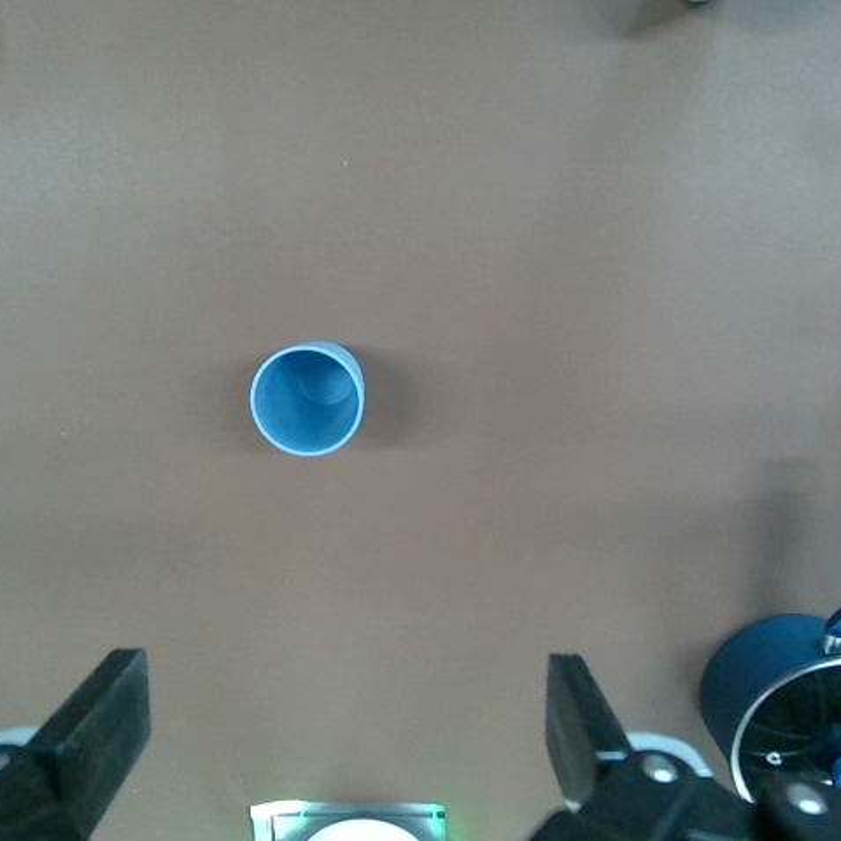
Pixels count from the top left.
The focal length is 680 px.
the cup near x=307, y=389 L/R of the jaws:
left
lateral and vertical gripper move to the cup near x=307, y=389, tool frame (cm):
6.3 to the left; 4.0 up
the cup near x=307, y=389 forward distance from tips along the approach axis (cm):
42.2
